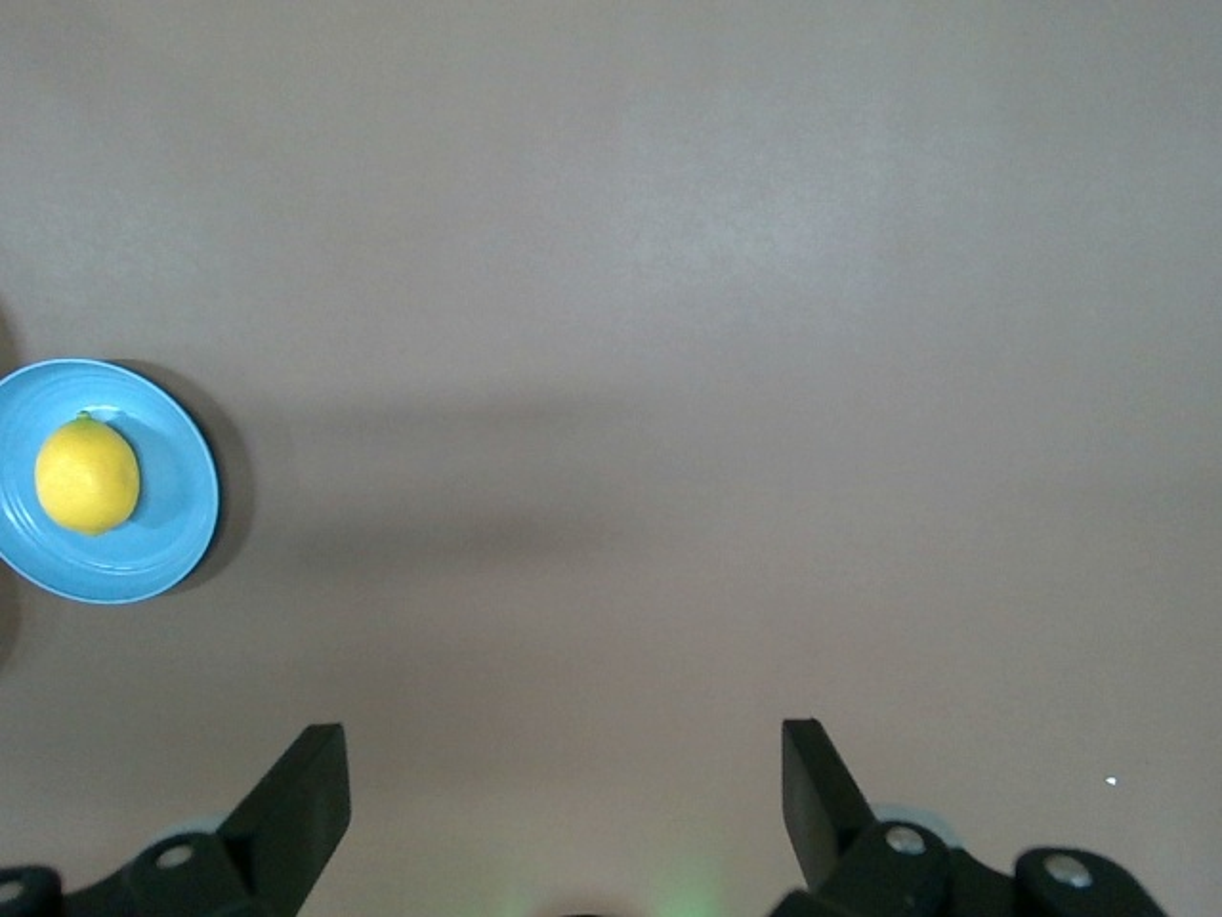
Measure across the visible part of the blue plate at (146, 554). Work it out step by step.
Real span ≈ 19.4 cm
Opposite edges: (109, 363), (109, 602)
Span in the image = 602 - 363 = 239 px
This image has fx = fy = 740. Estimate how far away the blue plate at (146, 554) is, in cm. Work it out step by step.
Distance = focal length × real span / span in the image = 740 × 19.4 / 239 = 60.1 cm
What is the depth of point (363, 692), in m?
0.633
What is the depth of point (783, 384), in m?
0.577
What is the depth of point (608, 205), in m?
0.551
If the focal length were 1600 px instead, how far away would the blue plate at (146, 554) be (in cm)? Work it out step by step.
Distance = focal length × real span / span in the image = 1600 × 19.4 / 239 = 129.9 cm
